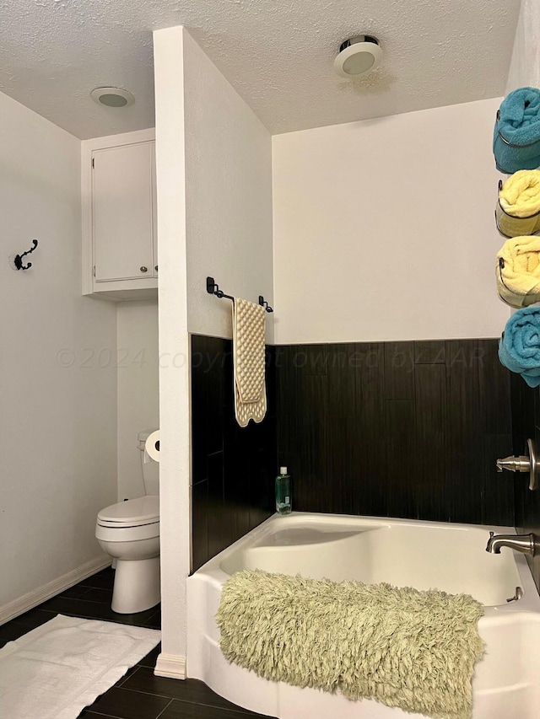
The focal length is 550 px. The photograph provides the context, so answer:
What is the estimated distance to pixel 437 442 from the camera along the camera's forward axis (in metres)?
2.72

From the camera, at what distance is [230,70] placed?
94.5 inches

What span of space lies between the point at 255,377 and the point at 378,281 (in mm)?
852

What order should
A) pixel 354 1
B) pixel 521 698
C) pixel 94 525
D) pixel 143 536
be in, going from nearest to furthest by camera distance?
pixel 521 698, pixel 354 1, pixel 143 536, pixel 94 525

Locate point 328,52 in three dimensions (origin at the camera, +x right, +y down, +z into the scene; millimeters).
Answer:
(244, -1278, 2273)

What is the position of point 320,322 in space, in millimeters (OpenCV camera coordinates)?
(272, -201, 2955)

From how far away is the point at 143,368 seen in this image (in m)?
3.43

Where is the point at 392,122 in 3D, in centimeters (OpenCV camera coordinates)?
(64, -123, 283)

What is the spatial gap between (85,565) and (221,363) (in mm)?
1633

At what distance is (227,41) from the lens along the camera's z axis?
7.16 ft

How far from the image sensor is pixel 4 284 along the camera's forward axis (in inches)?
104

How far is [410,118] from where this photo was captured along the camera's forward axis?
281 centimetres

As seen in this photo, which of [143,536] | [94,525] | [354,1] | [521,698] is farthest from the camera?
[94,525]

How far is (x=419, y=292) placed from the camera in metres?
2.77

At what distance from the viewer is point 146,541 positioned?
8.64 ft

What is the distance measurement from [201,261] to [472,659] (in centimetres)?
167

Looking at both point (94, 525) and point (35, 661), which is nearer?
point (35, 661)

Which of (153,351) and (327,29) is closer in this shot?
(327,29)

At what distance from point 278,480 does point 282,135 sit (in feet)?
6.24

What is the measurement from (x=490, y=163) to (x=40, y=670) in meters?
2.99

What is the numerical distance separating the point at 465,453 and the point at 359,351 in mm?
724

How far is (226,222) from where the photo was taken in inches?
96.2
